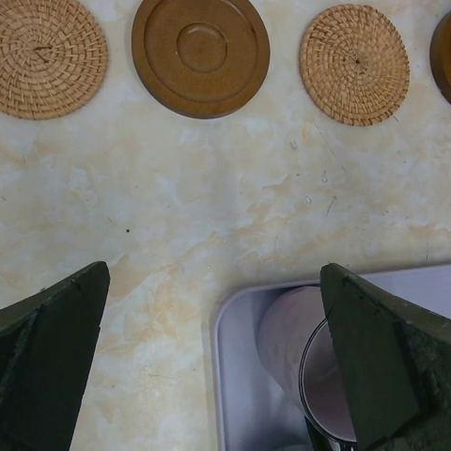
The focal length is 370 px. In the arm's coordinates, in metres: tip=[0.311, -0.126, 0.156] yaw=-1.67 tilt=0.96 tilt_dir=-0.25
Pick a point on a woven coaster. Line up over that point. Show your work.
Woven coaster: at (33, 55)
Going straight down, the gripper lands at: (180, 264)
Gap right in the picture ≈ -0.107 m
Gap up in the picture ≈ 0.150 m
Picture right, in the arm's axes = (cos(yaw), sin(yaw)) = (cos(-1.67), sin(-1.67)) = (-0.099, -0.995)
Picture up, in the arm's axes = (-sin(yaw), cos(yaw)) = (0.995, -0.099)
Move = gap right × picture right + gap up × picture up = -0.107 × (-0.099, -0.995) + 0.150 × (0.995, -0.099) = (0.160, 0.092) m
Goal = tip + move = (0.311, -0.126) + (0.160, 0.092) = (0.471, -0.034) m
Distance to move = √(0.160² + 0.092²) = 0.185 m
Already lined up (within 0.02 m)? 0.185 ≥ 0.02, so no
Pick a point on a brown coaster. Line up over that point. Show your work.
Brown coaster: at (200, 51)
Going straight down, the gripper lands at: (180, 264)
Gap right in the picture ≈ 0.015 m
Gap up in the picture ≈ 0.166 m
Picture right, in the arm's axes = (cos(yaw), sin(yaw)) = (cos(-1.67), sin(-1.67)) = (-0.099, -0.995)
Picture up, in the arm's axes = (-sin(yaw), cos(yaw)) = (0.995, -0.099)
Move = gap right × picture right + gap up × picture up = 0.015 × (-0.099, -0.995) + 0.166 × (0.995, -0.099) = (0.164, -0.031) m
Goal = tip + move = (0.311, -0.126) + (0.164, -0.031) = (0.475, -0.157) m
Distance to move = √(0.164² + (-0.031)²) = 0.167 m
Already lined up (within 0.02 m)? 0.167 ≥ 0.02, so no
